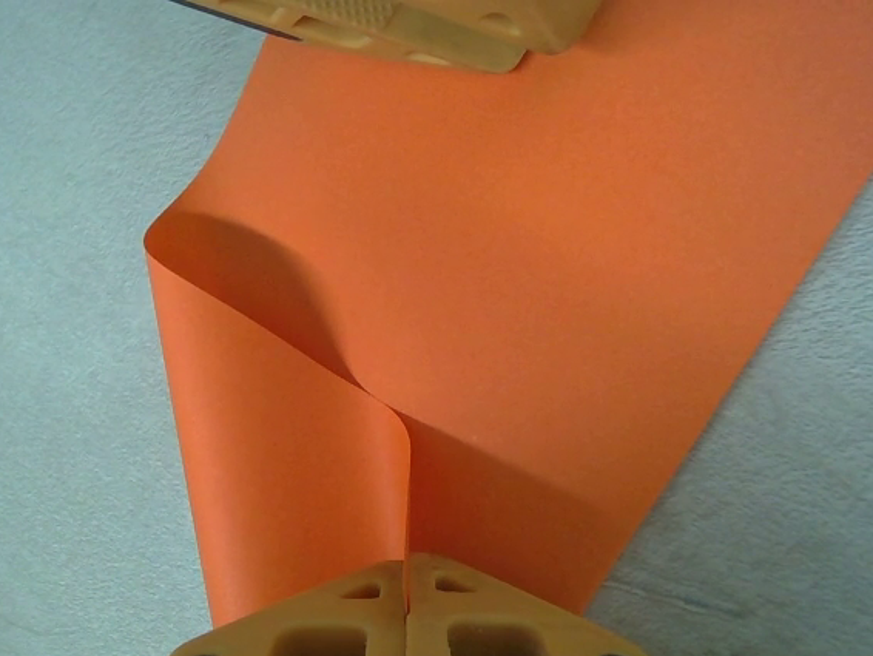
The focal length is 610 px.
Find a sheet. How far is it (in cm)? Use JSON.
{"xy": [565, 263], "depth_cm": 8.7}
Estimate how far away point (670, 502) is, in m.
0.081
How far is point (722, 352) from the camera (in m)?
0.079
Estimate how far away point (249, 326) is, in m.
0.108
